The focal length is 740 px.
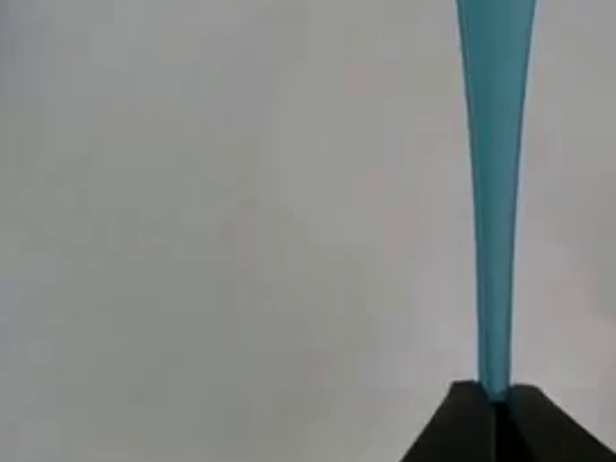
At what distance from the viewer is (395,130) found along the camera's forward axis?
305mm

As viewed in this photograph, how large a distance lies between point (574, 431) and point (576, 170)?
0.790ft

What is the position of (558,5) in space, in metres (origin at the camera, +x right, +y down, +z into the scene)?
(0.110, -0.099, 0.317)

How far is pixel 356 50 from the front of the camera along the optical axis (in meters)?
0.311

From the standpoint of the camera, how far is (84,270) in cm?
29.3

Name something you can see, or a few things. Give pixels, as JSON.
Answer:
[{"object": "teal handle", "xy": [490, 361]}]

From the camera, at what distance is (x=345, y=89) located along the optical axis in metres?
0.308

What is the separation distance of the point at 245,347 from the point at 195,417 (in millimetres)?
32

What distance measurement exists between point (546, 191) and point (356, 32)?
10.3 cm

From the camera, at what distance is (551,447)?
7.7 cm

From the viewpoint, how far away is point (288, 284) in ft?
0.960

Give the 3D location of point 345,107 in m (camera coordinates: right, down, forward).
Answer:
(0.017, -0.050, 0.307)

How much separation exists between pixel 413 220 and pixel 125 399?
130mm

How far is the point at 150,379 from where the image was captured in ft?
0.936

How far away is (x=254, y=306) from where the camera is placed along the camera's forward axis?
11.46 inches
